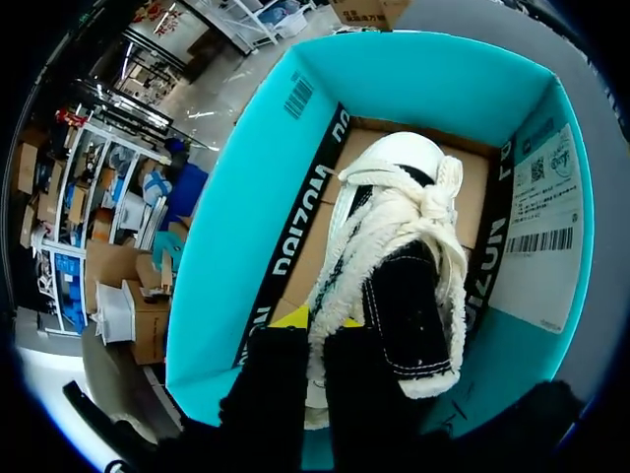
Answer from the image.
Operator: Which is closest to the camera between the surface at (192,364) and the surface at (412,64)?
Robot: Looking at the surface at (192,364) and the surface at (412,64), the camera sits closer to the surface at (412,64).
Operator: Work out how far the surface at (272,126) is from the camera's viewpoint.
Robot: The estimated depth of the surface at (272,126) from the camera is 5.6 inches.
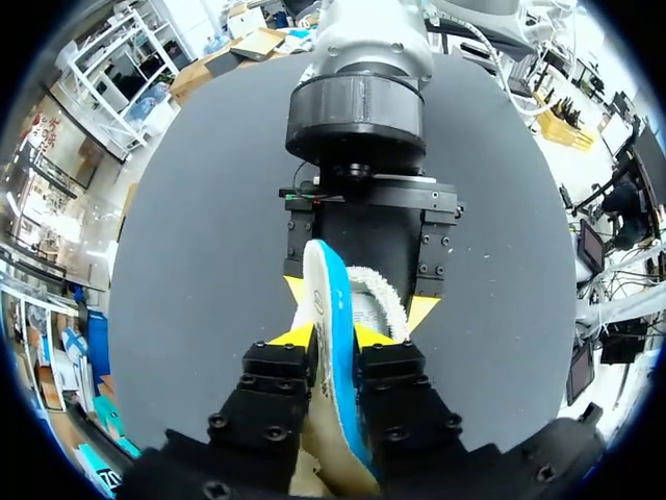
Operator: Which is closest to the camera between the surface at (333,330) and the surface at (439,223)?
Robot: Looking at the surface at (333,330) and the surface at (439,223), the camera sits closer to the surface at (333,330).
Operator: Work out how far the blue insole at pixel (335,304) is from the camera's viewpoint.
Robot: The estimated depth of the blue insole at pixel (335,304) from the camera is 3.6 inches.
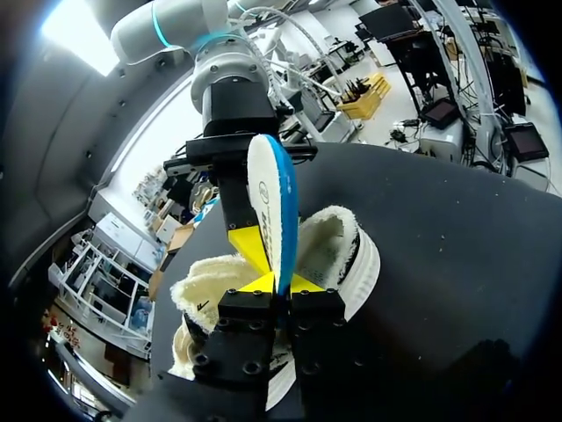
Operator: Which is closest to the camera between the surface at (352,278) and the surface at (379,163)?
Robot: Looking at the surface at (352,278) and the surface at (379,163), the camera sits closer to the surface at (352,278).
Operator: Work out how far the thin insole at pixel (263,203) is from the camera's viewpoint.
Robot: The estimated depth of the thin insole at pixel (263,203) from the camera is 3.9 inches.
